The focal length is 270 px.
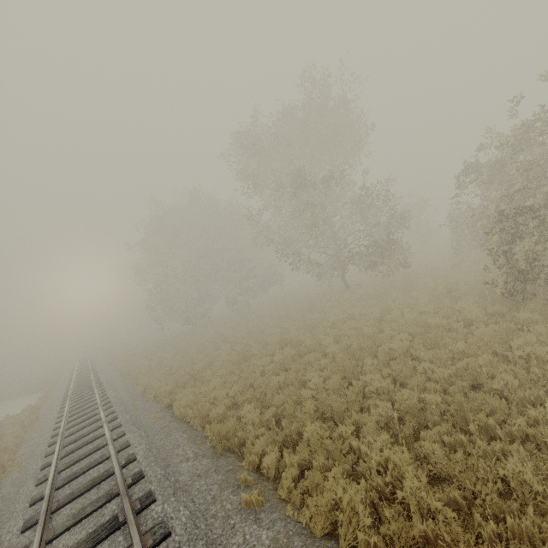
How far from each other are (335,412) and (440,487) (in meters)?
2.85

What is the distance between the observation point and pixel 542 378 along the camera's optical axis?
19.6 feet

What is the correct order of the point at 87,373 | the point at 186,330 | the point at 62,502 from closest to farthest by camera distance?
the point at 62,502 < the point at 87,373 < the point at 186,330

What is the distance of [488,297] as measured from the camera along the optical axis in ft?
38.0

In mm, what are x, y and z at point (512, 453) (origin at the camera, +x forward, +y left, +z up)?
(4402, -3831, -2882)

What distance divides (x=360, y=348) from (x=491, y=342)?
425 centimetres

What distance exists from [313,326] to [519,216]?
437 inches

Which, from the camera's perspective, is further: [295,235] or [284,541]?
[295,235]

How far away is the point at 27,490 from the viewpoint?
822 cm

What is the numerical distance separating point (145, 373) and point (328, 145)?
835 inches

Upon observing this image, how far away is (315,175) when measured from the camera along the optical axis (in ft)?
74.4

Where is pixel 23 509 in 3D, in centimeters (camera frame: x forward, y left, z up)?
(723, 661, -620)

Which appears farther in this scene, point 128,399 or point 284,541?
point 128,399

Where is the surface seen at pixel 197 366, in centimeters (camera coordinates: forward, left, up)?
(1623, 454, -545)

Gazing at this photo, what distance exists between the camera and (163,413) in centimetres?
1071

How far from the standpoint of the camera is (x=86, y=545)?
509cm

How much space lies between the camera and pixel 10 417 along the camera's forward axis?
20328 mm

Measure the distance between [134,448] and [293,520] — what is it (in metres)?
6.22

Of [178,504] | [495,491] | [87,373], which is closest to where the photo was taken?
[495,491]
